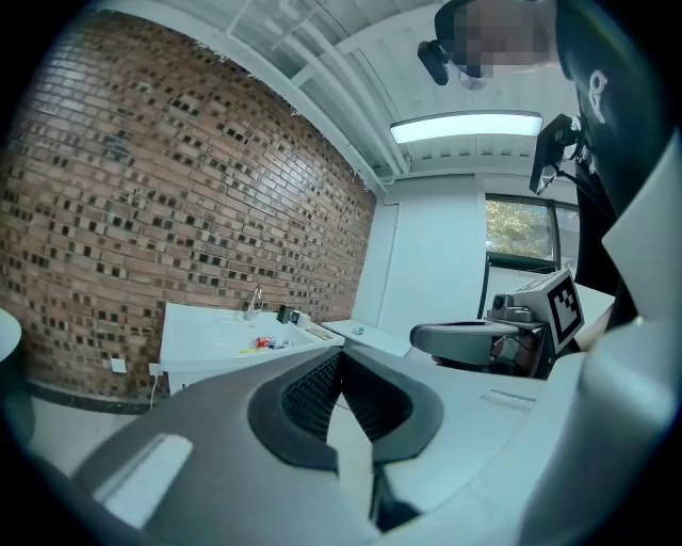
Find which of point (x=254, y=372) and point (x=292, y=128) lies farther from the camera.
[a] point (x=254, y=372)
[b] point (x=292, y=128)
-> b
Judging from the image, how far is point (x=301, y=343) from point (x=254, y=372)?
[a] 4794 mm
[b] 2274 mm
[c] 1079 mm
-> c
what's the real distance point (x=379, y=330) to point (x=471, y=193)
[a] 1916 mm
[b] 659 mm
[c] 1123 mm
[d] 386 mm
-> a
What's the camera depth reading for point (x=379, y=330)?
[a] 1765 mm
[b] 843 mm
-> a
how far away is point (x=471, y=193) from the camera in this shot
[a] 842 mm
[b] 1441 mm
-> b
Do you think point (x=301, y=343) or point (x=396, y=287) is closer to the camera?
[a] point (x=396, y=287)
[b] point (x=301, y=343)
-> b
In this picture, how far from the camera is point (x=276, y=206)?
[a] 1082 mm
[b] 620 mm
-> a
